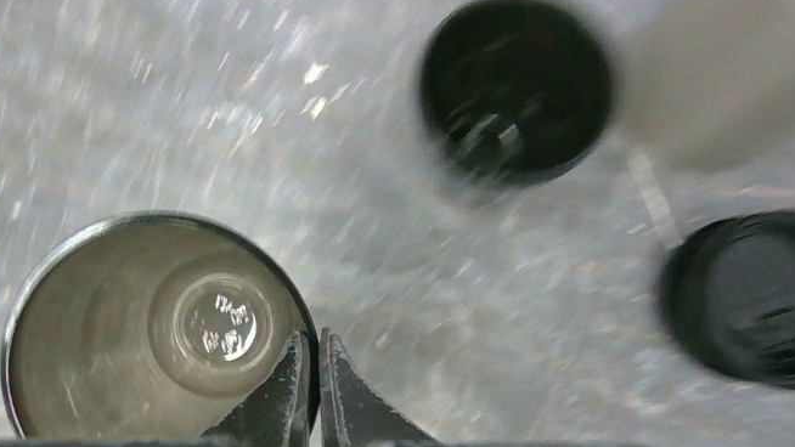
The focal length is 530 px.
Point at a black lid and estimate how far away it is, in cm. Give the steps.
Location: (751, 271)
Endpoints: (750, 216), (750, 379)
Apparent span = 379 − 216 = 163 px
Actual span ≈ 8.5 cm
Distance from the camera = focal length × actual span / apparent span = 530 × 8.5 / 163 = 27.6 cm
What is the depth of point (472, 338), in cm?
32.4
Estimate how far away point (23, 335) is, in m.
0.143
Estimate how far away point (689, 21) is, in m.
0.246
